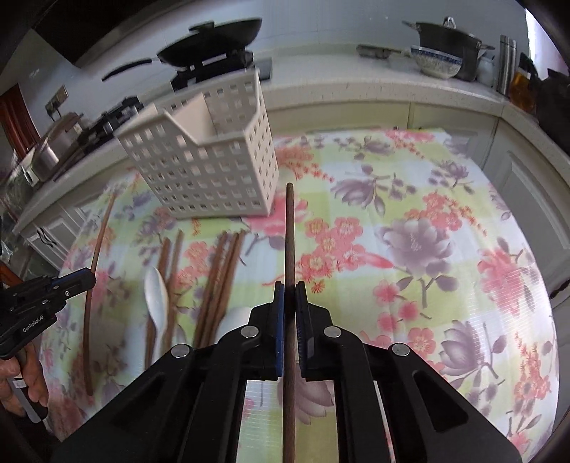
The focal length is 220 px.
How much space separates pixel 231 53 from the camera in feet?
1.340

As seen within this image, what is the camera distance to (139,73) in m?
0.612

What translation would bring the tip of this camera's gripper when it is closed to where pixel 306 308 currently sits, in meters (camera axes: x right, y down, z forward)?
(0.007, -0.006, -0.040)

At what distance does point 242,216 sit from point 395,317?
0.647ft

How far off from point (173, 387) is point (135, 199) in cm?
40.6

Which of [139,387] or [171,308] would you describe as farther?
[171,308]

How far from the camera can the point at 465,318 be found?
139mm

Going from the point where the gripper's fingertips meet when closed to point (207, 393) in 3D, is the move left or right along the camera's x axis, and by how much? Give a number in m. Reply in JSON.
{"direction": "left", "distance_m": 0.022}

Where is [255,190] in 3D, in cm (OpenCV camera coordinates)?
(-3.1, -4.5, 21.7)

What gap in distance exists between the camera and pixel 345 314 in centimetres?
17.0

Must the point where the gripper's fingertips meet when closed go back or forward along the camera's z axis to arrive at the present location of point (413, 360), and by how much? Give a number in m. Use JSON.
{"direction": "back", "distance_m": 0.076}

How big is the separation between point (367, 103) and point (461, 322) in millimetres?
365

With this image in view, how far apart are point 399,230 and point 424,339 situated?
0.114 meters

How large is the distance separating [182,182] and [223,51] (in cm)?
44.6

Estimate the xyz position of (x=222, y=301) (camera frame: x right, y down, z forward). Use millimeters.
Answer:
(-59, 61, 191)

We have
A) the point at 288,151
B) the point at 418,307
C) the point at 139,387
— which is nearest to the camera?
the point at 139,387

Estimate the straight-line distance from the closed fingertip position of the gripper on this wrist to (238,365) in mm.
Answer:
74

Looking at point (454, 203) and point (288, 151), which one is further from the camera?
point (288, 151)

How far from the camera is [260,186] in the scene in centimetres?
21.4

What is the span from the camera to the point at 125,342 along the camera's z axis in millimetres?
175

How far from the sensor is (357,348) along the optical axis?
2.45 inches

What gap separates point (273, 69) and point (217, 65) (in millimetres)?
147

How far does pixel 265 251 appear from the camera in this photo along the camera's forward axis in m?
0.223

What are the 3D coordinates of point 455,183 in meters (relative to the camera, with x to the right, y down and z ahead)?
(0.240, -0.074, 0.238)

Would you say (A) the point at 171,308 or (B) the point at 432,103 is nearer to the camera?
(A) the point at 171,308

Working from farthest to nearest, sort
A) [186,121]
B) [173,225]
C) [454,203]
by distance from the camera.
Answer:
[173,225] → [454,203] → [186,121]

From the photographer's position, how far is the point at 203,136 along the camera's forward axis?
0.218 metres
